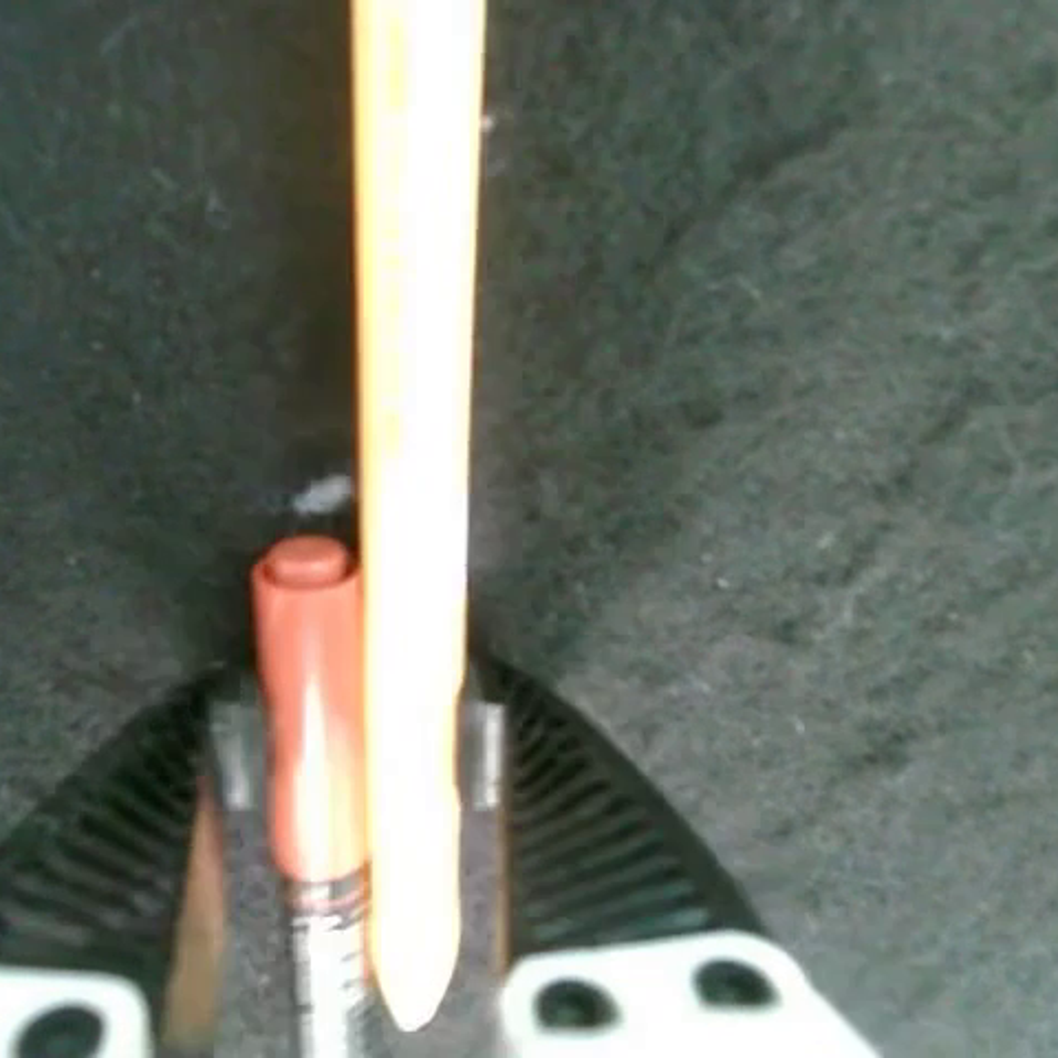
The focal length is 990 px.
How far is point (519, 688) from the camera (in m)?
0.123
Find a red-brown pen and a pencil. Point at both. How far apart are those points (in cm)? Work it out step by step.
Red-brown pen: at (305, 578), depth ≈ 11.5 cm
Pencil: at (417, 49), depth ≈ 8.8 cm
Difference across the image ≈ 5.0 cm
Depth difference = 11.5 − 8.8 = 2.7 cm
Distance = √(difference across the image² + depth difference²) = √(5.0² + 2.7²) = 5.7 cm
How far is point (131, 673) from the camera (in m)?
0.125
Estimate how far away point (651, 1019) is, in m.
0.076
